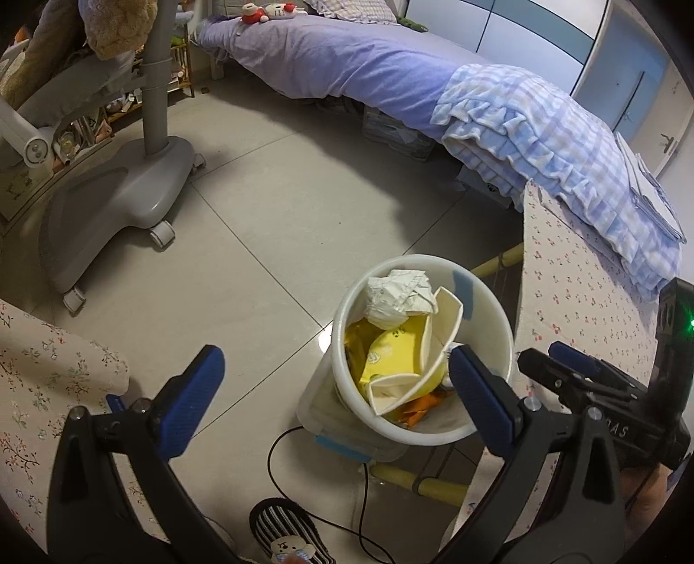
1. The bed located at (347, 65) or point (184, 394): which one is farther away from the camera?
Looks like the bed located at (347, 65).
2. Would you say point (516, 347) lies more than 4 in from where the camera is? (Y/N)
Y
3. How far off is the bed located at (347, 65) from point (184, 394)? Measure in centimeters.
They're about 82.3 cm apart.
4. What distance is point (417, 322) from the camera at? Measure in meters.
The depth is 0.245 m.
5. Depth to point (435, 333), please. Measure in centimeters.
23.2 cm, roughly.
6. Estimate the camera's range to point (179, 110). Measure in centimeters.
Roughly 93.8 cm from the viewpoint.
